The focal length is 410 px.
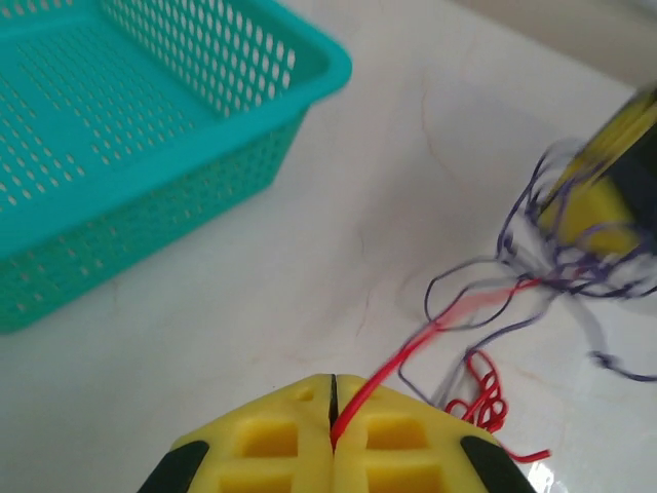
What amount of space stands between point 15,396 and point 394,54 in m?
0.44

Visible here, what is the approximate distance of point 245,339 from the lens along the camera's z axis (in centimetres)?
23.5

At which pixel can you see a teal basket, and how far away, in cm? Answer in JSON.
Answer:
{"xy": [154, 216], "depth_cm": 21.1}

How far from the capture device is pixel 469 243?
30.1 cm

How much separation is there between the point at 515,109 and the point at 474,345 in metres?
0.28

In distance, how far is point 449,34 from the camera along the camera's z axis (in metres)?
0.49

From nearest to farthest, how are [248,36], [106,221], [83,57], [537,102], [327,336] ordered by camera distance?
[106,221] → [327,336] → [248,36] → [83,57] → [537,102]

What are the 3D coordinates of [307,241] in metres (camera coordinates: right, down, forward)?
(-0.015, -0.003, 0.281)

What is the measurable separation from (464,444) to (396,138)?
0.33 m

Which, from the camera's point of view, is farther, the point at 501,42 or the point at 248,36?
the point at 501,42

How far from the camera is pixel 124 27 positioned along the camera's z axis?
0.36m

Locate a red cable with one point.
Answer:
(383, 374)

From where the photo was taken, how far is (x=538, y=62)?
1.585 feet

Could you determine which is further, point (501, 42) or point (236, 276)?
point (501, 42)

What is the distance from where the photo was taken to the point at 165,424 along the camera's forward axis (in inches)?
7.99

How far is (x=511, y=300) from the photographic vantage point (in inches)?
10.93

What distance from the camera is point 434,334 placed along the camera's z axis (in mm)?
254

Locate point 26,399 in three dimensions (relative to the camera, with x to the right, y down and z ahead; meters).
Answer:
(-0.151, 0.076, 0.200)

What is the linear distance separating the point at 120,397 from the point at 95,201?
0.11 m
